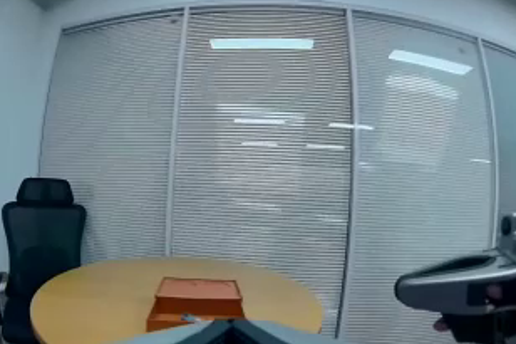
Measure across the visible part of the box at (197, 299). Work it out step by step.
Physical size ≈ 25.1 cm
Opposite edges: (153, 305), (239, 294)
Apparent size = √((239 - 153)² + (305 - 294)²) = 87 px
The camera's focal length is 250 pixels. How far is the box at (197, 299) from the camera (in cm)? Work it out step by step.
Depth = focal length · physical size / apparent size = 250 · 25.1 / 87 = 72.1 cm
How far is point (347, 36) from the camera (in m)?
1.428
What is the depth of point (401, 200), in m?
1.404
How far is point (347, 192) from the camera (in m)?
1.441
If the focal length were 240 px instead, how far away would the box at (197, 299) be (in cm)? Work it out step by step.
Depth = focal length · physical size / apparent size = 240 · 25.1 / 87 = 69.2 cm
